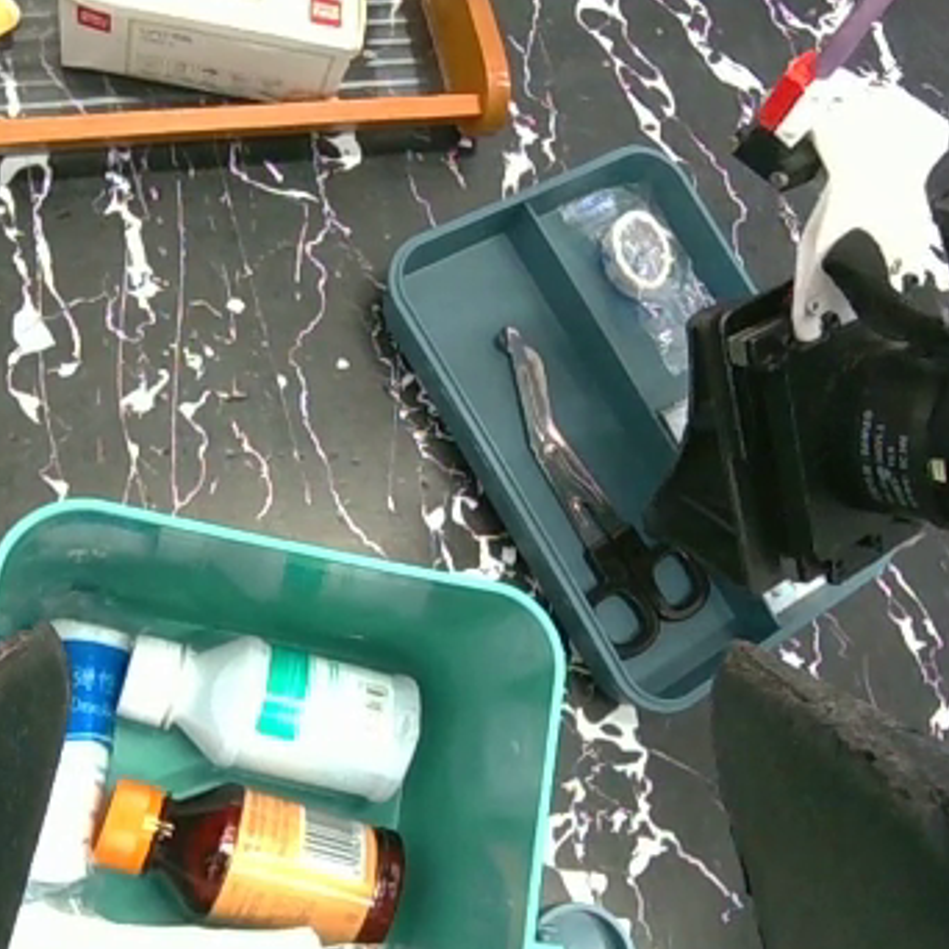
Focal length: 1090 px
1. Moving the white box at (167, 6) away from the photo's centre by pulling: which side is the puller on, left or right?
left
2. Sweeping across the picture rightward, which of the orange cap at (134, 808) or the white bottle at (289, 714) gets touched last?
the white bottle
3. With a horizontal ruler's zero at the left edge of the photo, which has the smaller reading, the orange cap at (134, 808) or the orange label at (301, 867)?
the orange cap
